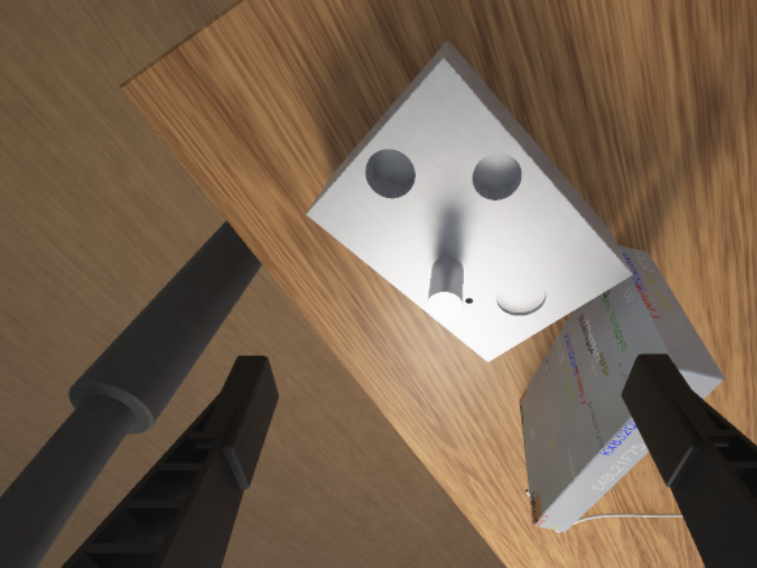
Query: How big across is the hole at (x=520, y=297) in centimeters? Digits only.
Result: 3.2
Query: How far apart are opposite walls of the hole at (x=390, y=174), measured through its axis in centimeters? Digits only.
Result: 2.8
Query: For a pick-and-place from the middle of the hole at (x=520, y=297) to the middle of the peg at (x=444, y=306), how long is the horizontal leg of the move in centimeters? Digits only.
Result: 5.1
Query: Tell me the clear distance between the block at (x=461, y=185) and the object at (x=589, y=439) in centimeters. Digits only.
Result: 1.1
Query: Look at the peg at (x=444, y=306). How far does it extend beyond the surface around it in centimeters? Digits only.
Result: 3.7
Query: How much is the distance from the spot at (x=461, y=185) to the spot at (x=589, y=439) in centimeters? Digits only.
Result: 18.1
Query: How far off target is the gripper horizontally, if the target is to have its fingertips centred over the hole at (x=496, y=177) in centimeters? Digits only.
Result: 2.0
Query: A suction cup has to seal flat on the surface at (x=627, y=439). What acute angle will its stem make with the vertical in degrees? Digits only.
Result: 0
